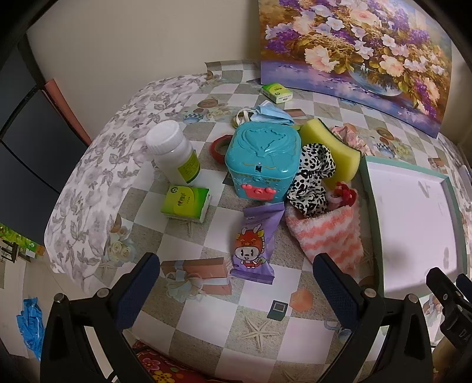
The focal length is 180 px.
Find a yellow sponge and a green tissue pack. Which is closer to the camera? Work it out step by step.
Yellow sponge: at (313, 132), depth ~ 21.2 cm
Green tissue pack: at (184, 202), depth ~ 24.3 cm
Depths: 21.2 < 24.3
Closer: yellow sponge
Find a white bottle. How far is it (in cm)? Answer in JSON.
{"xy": [176, 158], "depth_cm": 22.4}
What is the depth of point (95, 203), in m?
0.304
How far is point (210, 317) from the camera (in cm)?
19.2
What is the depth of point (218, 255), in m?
0.229
